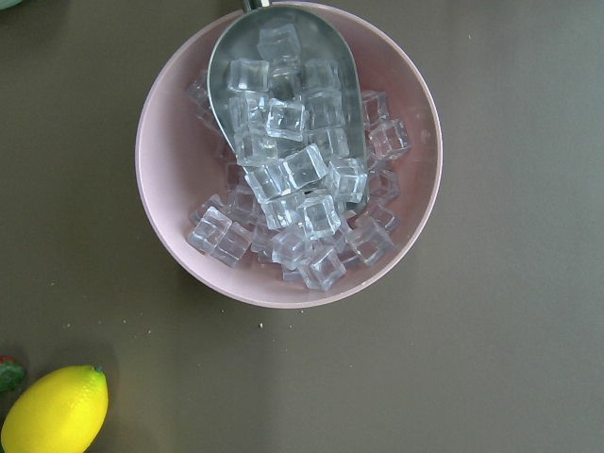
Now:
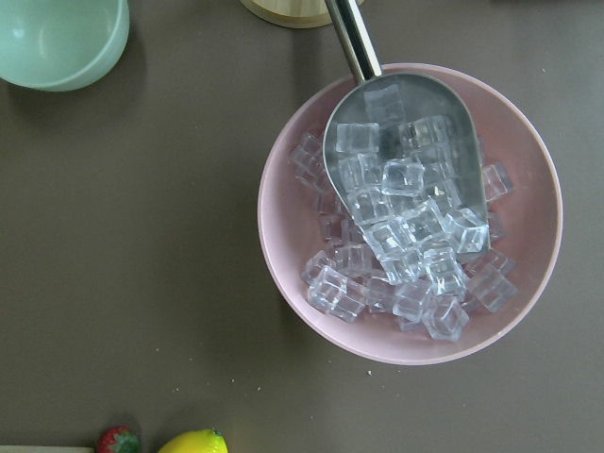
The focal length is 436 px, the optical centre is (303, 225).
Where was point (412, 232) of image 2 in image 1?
[293, 177]
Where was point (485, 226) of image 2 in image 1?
[364, 176]
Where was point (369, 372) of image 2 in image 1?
[261, 324]
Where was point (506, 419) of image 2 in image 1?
[391, 384]
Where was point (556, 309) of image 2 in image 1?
[453, 279]
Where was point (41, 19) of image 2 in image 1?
out of view
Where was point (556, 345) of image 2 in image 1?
[449, 316]
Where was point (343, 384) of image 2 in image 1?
[234, 335]
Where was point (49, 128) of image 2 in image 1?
out of view
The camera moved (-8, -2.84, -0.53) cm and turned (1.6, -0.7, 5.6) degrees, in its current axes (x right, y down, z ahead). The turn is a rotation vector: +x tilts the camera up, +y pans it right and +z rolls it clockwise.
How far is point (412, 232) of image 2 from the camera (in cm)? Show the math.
In image 1: (293, 177)
Lens distortion: small
Corrected for the turn = (293, 177) rotated by (-1.6, 0.7, -5.6) degrees = (294, 190)
Disparity in x = 294 - 412 = -118 px
Pixels from centre = 294 - 303 = -9 px
Depth = (focal length · move right - pixels from centre · move ahead) / disparity = (436 · (-8) - (-9) · (-0.53)) / (-118) = (-3488 - 4.77) / (-118) = -3492.77 / (-118) = 29.6 cm
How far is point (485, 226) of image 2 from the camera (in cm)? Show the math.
In image 1: (364, 176)
Lens distortion: small
Corrected for the turn = (364, 176) rotated by (-1.6, 0.7, -5.6) degrees = (365, 182)
Disparity in x = 365 - 485 = -120 px
Pixels from centre = 365 - 303 = 62 px
Depth = (focal length · move right - pixels from centre · move ahead) / disparity = (436 · (-8) - 62 · (-0.53)) / (-120) = (-3488 - (-32.86)) / (-120) = -3455.14 / (-120) = 28.8 cm
